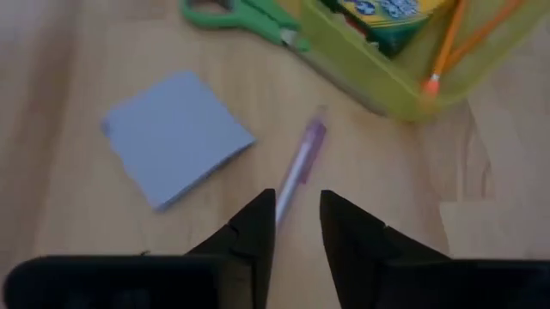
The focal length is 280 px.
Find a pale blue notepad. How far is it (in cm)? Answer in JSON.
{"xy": [173, 130], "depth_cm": 18.1}
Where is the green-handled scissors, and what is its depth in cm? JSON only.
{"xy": [256, 15], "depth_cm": 22.0}
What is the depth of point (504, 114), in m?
0.208
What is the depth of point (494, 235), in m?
0.175
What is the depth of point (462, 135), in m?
0.200
